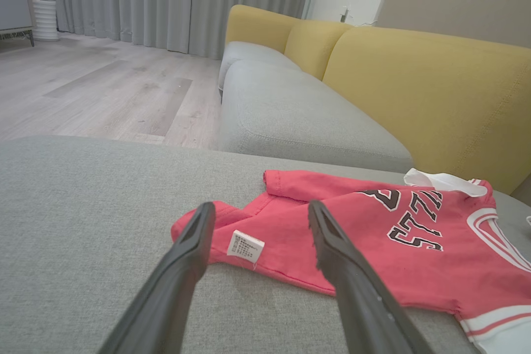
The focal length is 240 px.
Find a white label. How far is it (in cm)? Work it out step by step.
Position in the image: (246, 246)
Edge pixels: (230, 241), (261, 252)
Apparent size = √((261 - 230)² + (252 - 241)²) = 33 px
True size ≈ 2.6 cm
Depth = focal length × true size / apparent size = 240 × 2.6 / 33 = 18.9 cm
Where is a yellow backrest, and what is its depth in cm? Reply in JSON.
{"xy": [437, 98], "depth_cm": 71.0}
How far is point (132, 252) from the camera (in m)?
0.205
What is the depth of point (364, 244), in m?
0.254
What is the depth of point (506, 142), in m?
0.597
